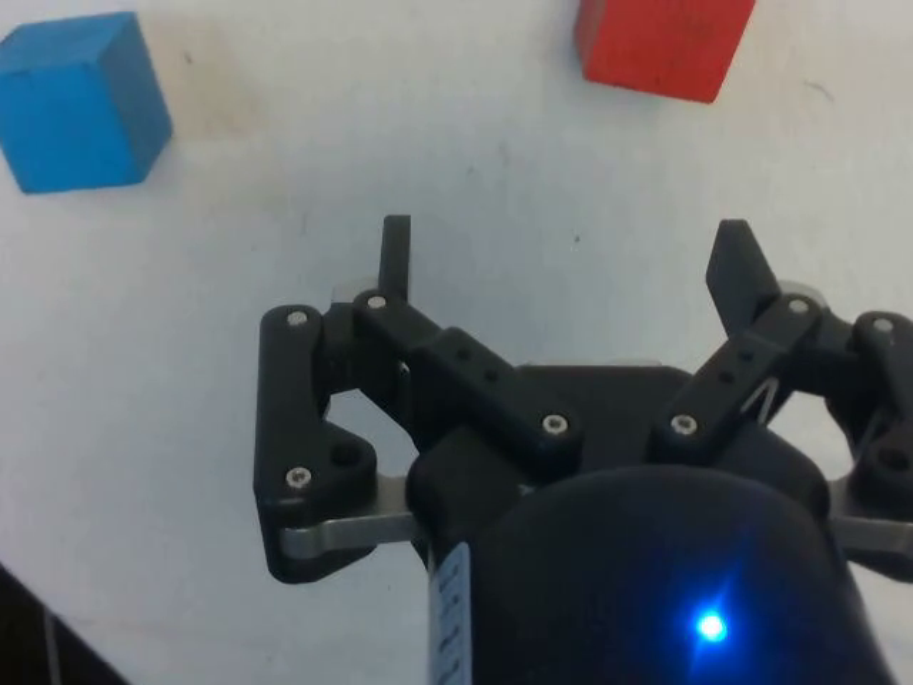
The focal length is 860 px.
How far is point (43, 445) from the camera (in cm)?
50.5
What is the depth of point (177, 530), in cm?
55.4
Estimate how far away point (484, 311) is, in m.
0.436
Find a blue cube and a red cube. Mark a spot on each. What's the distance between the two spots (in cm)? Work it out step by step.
Blue cube: at (79, 100), depth ≈ 31.6 cm
Red cube: at (662, 42), depth ≈ 29.7 cm
Difference across the image ≈ 20.7 cm
Depth difference = 31.6 - 29.7 = 1.9 cm
Total distance = sqrt(difference across the image^2 + depth difference^2) = sqrt(20.7^2 + 1.9^2) = 20.8 cm
